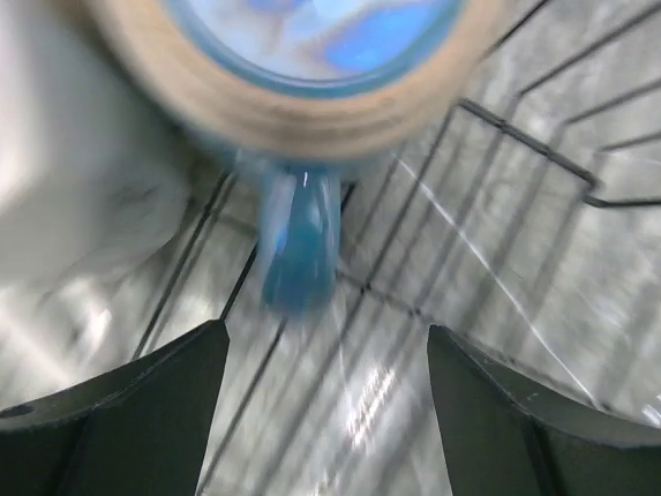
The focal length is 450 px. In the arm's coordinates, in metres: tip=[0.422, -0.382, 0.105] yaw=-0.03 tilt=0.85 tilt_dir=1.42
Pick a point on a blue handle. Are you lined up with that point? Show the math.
Blue handle: pixel (301, 201)
Where the gripper would land, going straight down: (312, 308)
Offset right in the image ≈ -0.010 m
Offset up in the image ≈ 0.038 m
Image right, in the arm's axes = (cos(yaw), sin(yaw)) = (cos(-0.03), sin(-0.03)) = (1.000, -0.030)
Image up, in the arm's axes = (-sin(yaw), cos(yaw)) = (0.030, 1.000)
Move = offset right · image right + offset up · image up = -0.010 · (1.000, -0.030) + 0.038 · (0.030, 1.000) = (-0.009, 0.038) m
New position = tip + move = (0.422, -0.382) + (-0.009, 0.038) = (0.413, -0.344) m
Distance to move = √((-0.009)² + 0.038²) = 0.039 m
Lined up (within 0.02 m)? 0.039 ≥ 0.02, so no
